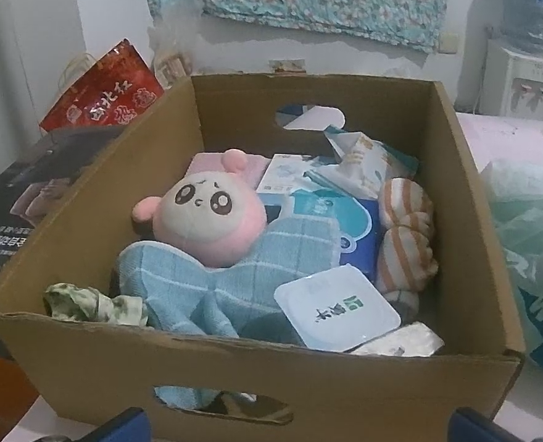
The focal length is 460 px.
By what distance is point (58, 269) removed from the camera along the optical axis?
12.01 inches

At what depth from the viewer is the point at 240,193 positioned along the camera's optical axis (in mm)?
399

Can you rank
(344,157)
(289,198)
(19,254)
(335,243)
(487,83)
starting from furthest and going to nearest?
(487,83), (344,157), (289,198), (335,243), (19,254)

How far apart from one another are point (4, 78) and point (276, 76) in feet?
4.63

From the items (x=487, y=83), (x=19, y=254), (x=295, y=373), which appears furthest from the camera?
(x=487, y=83)

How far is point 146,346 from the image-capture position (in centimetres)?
22.0

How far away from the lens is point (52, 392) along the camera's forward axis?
0.28 metres

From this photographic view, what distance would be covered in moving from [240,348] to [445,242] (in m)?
0.20

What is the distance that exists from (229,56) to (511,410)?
6.202ft

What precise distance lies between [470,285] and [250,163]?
1.016 feet

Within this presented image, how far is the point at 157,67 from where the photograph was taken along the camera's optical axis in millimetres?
1805

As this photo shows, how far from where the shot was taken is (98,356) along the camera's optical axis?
237mm

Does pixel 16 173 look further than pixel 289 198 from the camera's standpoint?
Yes

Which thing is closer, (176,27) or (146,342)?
(146,342)

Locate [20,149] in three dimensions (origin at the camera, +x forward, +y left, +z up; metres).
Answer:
(1.584, 0.956, 0.308)

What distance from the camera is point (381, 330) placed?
0.27m

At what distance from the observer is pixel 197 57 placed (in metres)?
1.94

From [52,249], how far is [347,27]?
172.7 cm

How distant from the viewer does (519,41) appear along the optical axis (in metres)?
1.49

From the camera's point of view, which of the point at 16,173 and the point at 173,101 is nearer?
the point at 173,101

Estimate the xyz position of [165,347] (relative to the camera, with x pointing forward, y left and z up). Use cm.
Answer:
(21.6, 5.2, -6.0)

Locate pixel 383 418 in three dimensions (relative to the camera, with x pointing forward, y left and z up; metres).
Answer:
(0.222, -0.059, -0.102)

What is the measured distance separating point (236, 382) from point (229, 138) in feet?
1.29
